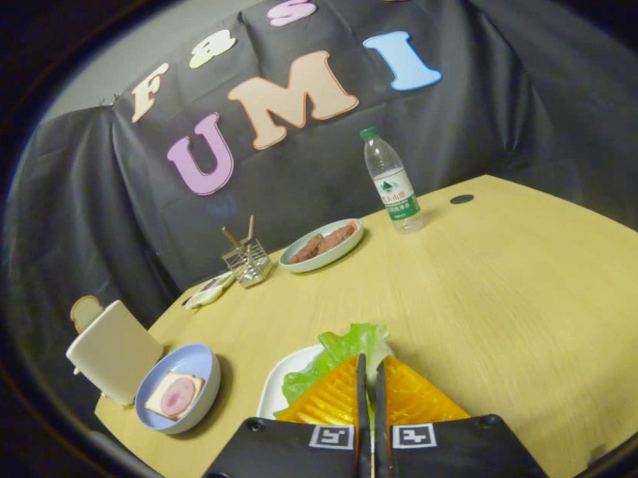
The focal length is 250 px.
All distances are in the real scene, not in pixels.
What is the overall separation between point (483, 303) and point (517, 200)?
317mm

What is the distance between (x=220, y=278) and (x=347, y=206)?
1.642 feet

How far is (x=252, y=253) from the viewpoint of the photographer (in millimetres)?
610

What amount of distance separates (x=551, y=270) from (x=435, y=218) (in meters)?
0.309

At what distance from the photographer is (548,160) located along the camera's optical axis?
521 mm

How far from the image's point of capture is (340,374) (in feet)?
0.366

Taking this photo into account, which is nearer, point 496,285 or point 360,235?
point 496,285

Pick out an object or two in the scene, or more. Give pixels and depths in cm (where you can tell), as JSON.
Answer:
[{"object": "ruffled green lettuce leaf", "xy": [348, 344]}, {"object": "pale blue bowl", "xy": [197, 362], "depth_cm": 33.0}, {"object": "cream toaster", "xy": [112, 349]}]

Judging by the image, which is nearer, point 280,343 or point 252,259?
point 280,343

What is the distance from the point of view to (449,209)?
48.5 centimetres

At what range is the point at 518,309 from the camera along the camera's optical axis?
0.547 feet

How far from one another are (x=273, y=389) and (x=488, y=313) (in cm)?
23.6

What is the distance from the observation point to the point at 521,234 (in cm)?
27.0

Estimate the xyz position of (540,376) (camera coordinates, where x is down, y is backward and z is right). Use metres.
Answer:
(0.109, -0.095, 0.147)

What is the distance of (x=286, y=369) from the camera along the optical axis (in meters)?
0.238

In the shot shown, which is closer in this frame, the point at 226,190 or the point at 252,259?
the point at 252,259

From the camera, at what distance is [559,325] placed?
12.1 cm

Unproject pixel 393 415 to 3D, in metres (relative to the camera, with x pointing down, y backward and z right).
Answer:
(0.078, -0.071, 0.024)
